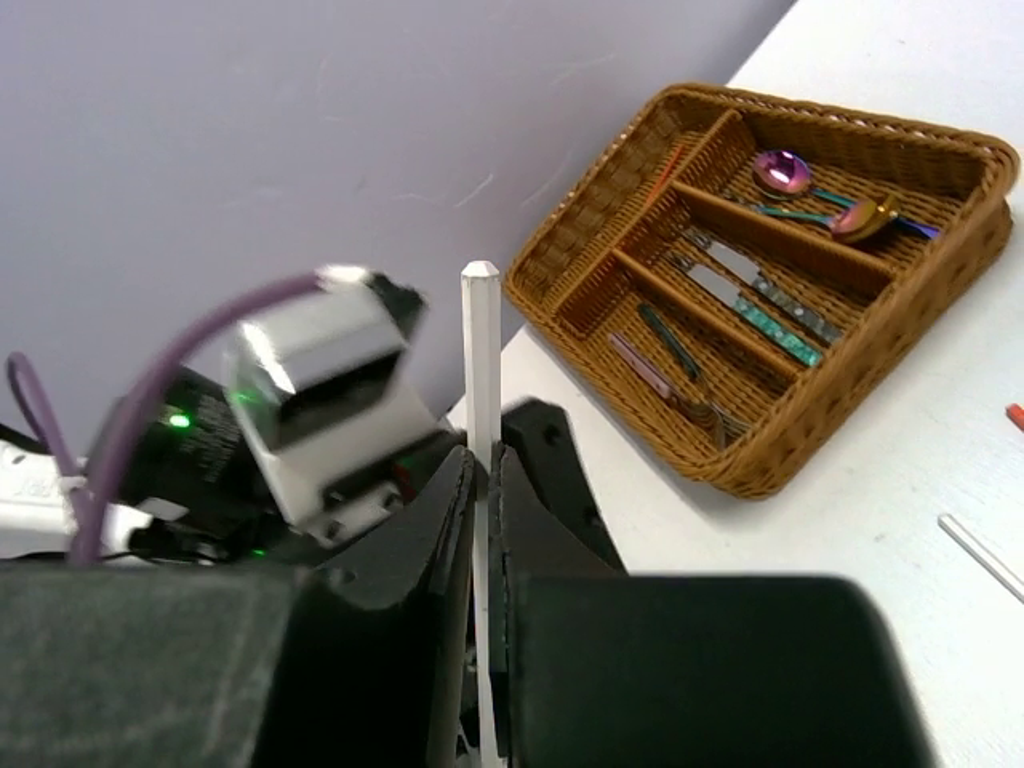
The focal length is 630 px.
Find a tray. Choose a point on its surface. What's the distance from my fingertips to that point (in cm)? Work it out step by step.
Where the fingertips would meet: pixel (485, 463), depth ≈ 14.9 cm
Tray: pixel (893, 304), depth ≈ 38.4 cm
Forward = object depth - fingertip depth = 38.4 - 14.9 = 23.5 cm
Right of the fingertips ≈ 24.2 cm
Down from the fingertips ≈ -7.1 cm
Distance = sqrt(forward^2 + right^2 + down^2) = sqrt(23.5^2 + 24.2^2 + (-7.1)^2) = 34.5 cm
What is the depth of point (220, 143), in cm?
57.5
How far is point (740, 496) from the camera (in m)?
0.45
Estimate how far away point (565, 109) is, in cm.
68.7
